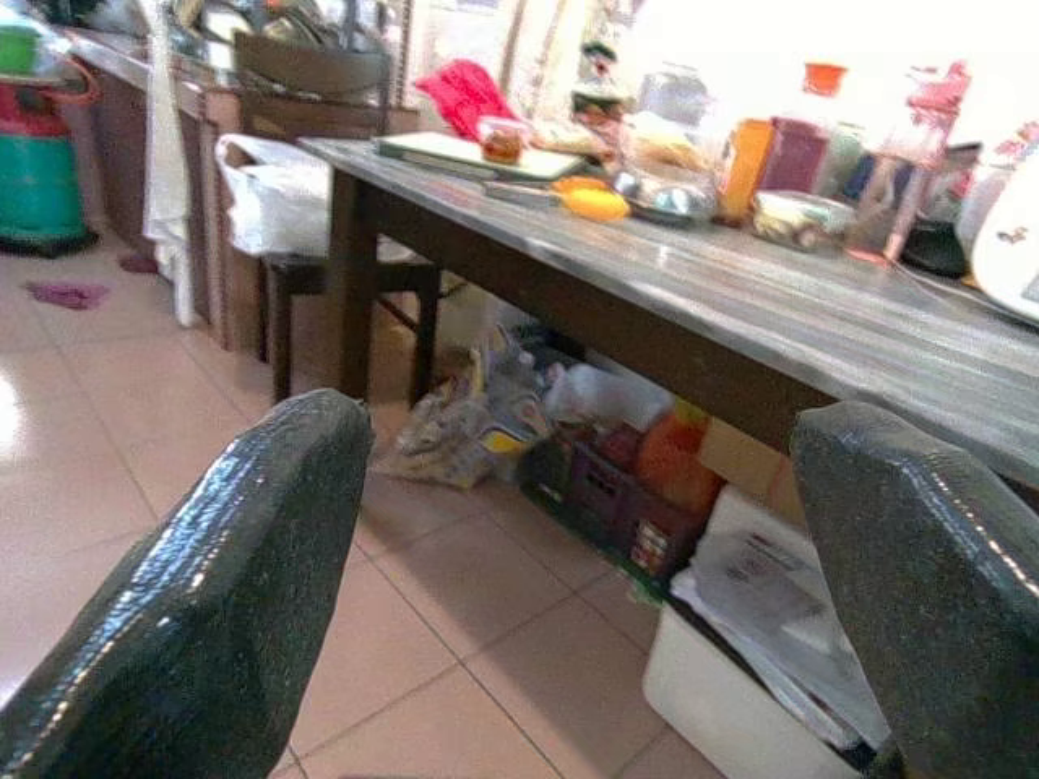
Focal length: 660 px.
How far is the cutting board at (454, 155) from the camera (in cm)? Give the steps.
Actual size ≈ 29.6 cm
Edges: (375, 142), (567, 174)
Size in the image = √((567 - 375)² + (174 - 142)²) = 195 px
Depth = focal length · actual size / size in the image = 660 · 29.6 / 195 = 100.2 cm
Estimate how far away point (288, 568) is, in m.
0.071
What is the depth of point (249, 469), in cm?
7.1
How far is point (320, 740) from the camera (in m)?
0.912
